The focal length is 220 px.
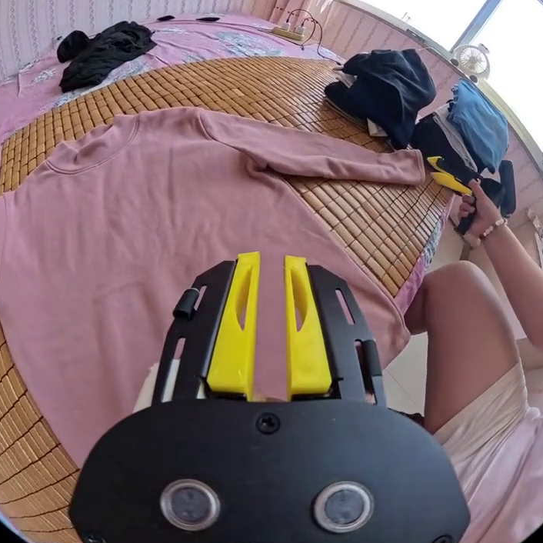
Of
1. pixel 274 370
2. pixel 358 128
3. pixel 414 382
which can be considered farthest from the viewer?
pixel 414 382

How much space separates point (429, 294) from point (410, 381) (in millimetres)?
787

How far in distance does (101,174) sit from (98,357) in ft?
0.850

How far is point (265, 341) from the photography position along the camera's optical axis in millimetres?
251

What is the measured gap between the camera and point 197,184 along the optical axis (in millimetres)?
292

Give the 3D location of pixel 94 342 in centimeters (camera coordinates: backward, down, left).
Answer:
(-19.2, 8.4, 19.9)

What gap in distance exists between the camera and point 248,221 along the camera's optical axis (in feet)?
0.973

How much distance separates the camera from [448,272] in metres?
0.360

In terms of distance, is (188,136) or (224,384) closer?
(224,384)

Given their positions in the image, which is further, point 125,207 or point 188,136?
point 188,136

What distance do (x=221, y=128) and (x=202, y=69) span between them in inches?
13.66

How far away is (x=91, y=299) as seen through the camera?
0.671 feet

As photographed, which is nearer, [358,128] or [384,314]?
[384,314]

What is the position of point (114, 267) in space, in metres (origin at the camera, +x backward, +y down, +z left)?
(-0.225, -0.002, 0.190)

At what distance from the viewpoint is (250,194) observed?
0.313m

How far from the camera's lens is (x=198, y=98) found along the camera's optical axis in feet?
1.261

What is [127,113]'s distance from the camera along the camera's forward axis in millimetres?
320

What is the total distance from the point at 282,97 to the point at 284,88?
72mm

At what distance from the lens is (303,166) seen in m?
0.350

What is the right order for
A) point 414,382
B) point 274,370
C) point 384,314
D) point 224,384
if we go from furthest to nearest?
point 414,382
point 384,314
point 274,370
point 224,384

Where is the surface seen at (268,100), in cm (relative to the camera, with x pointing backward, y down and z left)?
(-43.8, -42.5, 0.9)

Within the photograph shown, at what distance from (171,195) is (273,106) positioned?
14.25 inches

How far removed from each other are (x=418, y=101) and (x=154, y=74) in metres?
0.749
